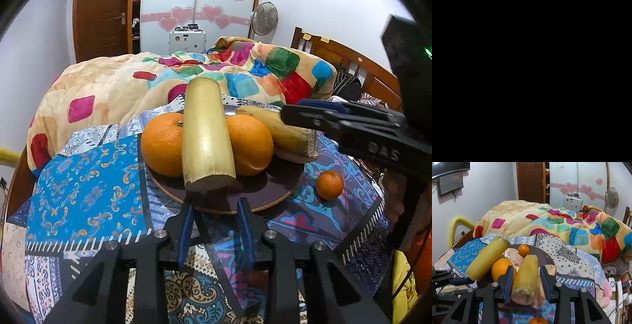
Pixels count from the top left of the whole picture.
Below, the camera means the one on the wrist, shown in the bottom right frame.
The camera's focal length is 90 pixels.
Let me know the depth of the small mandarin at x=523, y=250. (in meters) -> 0.232 m
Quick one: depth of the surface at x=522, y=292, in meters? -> 0.096 m
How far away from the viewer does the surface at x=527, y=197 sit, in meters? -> 2.370 m
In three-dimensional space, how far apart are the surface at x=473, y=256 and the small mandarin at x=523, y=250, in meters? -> 0.185 m
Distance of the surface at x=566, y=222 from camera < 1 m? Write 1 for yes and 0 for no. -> 1
